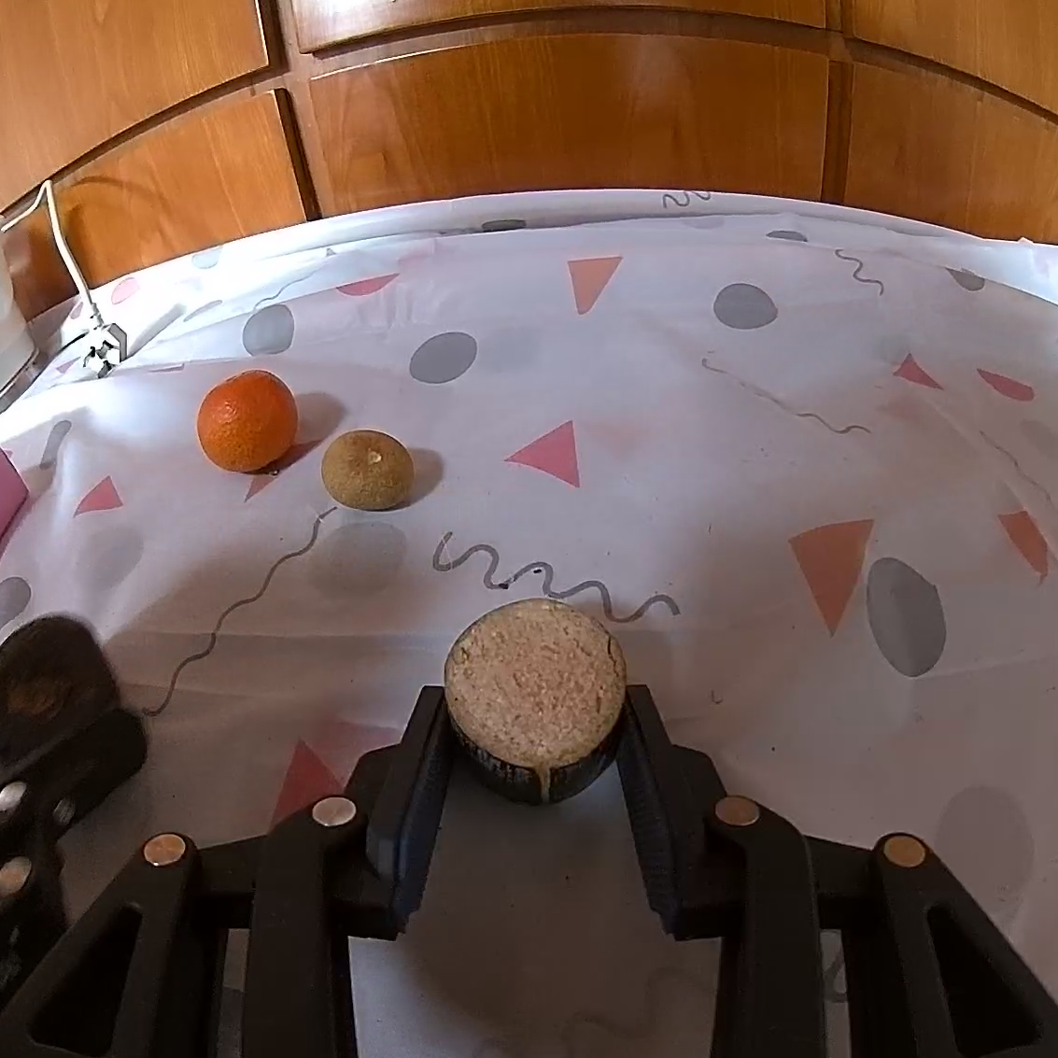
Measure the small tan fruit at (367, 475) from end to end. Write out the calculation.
Real size ≈ 2.5 cm
Endpoints: (367, 430), (367, 510)
Size in pixels = 510 - 430 = 80 px
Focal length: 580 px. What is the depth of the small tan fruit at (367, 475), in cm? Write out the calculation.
Distance from the camera = focal length · real size / size in pixels = 580 · 2.5 / 80 = 18.1 cm
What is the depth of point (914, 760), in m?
0.104
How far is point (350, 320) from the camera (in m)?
0.253
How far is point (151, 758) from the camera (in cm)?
11.8
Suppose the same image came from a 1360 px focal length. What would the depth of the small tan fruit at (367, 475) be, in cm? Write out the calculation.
Distance from the camera = focal length · real size / size in pixels = 1360 · 2.5 / 80 = 42.5 cm
